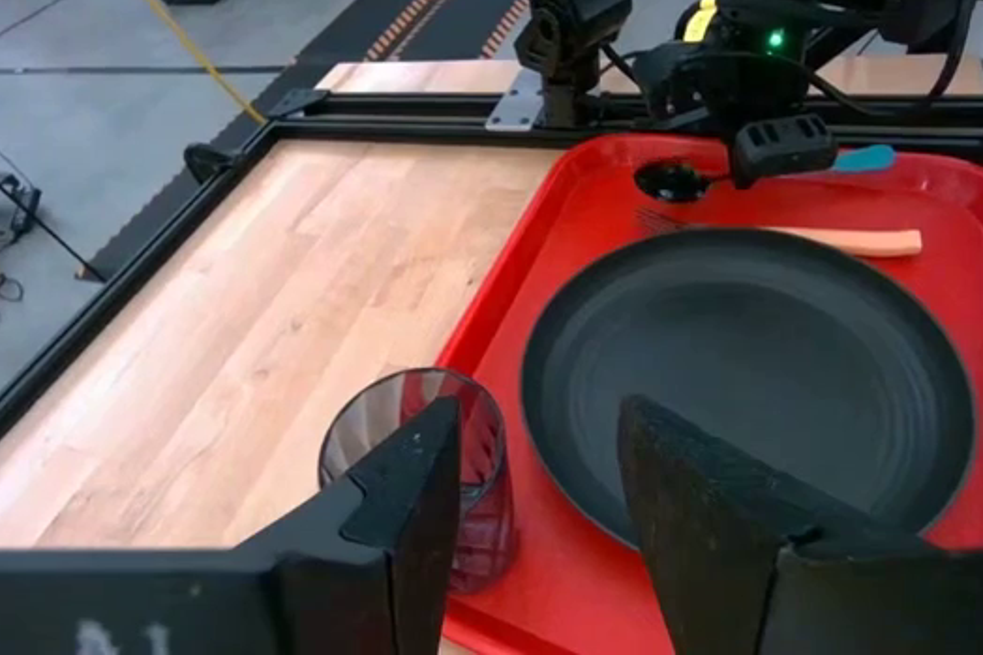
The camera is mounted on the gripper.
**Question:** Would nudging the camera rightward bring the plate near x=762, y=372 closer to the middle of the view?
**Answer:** yes

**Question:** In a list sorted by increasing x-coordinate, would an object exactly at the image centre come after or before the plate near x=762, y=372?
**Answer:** before

